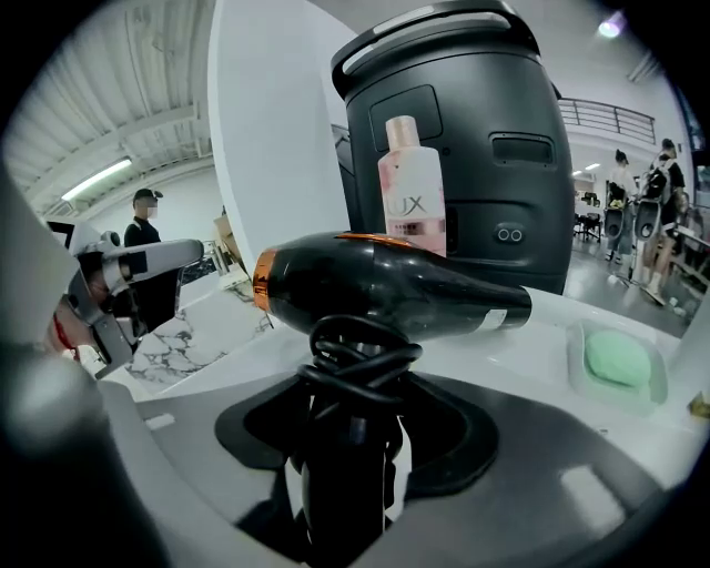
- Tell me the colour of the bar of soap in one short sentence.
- The bar of soap is light green.
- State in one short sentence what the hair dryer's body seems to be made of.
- The hair dryer's body seems to be made of glossy plastic.
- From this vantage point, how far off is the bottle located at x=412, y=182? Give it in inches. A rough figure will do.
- 5 in
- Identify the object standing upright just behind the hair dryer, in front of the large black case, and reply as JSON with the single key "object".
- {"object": "bottle"}
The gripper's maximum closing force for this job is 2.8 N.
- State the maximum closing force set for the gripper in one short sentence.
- The gripper's maximum closing force is 2.8 N.
